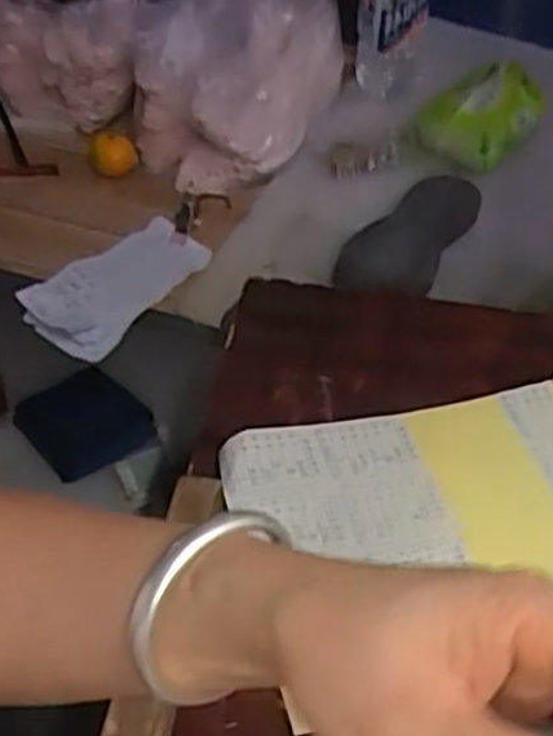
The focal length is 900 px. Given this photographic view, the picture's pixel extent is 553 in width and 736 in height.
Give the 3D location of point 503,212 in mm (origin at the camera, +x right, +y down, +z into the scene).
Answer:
(263, -176, 1057)

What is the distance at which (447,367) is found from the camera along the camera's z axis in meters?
0.65

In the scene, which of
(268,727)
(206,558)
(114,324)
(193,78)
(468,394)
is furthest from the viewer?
(193,78)

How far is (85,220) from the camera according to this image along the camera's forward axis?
1.06 metres

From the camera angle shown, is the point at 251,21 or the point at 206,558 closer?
the point at 206,558

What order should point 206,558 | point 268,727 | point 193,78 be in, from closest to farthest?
1. point 206,558
2. point 268,727
3. point 193,78

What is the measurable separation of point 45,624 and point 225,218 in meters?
0.81

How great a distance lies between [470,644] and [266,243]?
2.801ft

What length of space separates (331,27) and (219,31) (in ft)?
0.46

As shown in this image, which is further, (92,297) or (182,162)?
(182,162)

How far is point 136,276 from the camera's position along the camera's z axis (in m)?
0.99

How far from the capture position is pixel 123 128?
44.52 inches

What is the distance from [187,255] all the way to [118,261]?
0.249 feet

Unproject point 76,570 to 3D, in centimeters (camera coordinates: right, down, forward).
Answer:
(-7.1, 7.3, 31.7)

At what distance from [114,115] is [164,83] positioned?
100mm

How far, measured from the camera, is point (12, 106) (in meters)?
1.15

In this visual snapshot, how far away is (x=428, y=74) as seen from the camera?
4.099 ft

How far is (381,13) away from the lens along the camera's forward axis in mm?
1116

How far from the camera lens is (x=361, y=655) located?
215 millimetres

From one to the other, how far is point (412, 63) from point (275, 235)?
14.42 inches

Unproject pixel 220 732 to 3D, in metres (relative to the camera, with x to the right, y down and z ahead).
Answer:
(-0.031, 0.199, 0.470)

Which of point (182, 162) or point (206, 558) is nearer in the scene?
point (206, 558)

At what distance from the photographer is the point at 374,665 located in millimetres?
212
